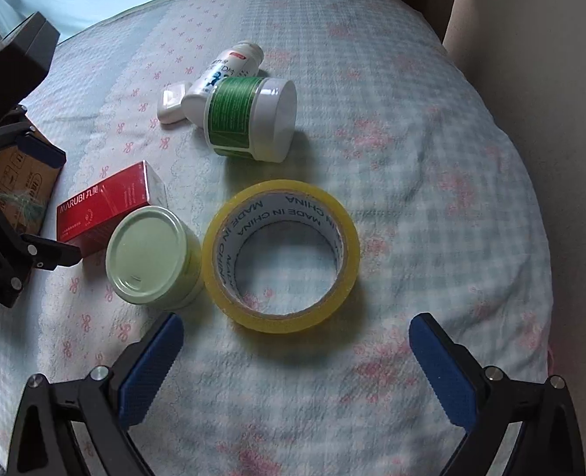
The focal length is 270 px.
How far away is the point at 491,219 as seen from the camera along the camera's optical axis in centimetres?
19.2

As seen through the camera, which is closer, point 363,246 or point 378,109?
point 363,246

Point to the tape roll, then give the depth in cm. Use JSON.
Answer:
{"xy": [281, 253], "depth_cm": 18.8}

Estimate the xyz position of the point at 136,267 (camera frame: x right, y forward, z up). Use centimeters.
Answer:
(-10.4, 15.5, -2.0)

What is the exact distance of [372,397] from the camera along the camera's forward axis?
148 mm

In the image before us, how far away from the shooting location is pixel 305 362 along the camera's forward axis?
0.158m

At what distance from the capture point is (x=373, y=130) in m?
0.224

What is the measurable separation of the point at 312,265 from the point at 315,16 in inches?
15.17

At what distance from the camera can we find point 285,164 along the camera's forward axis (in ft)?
0.706

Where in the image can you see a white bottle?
(224, 74)

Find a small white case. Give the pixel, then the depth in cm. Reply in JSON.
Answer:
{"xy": [171, 104], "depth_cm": 23.0}

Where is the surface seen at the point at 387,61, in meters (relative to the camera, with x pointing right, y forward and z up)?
(0.117, 0.266, 0.220)

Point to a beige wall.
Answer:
(556, 71)

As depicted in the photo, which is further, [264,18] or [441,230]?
[264,18]

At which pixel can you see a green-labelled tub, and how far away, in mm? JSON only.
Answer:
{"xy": [252, 117], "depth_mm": 166}

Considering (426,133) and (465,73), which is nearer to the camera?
(426,133)

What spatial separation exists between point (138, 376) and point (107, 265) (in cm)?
11.9

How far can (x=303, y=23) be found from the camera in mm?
302

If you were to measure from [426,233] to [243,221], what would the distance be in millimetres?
136

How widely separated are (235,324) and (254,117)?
14.0 cm

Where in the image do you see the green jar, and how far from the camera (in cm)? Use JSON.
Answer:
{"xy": [154, 257], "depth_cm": 15.7}

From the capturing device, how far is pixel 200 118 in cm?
22.1

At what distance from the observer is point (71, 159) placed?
0.771ft
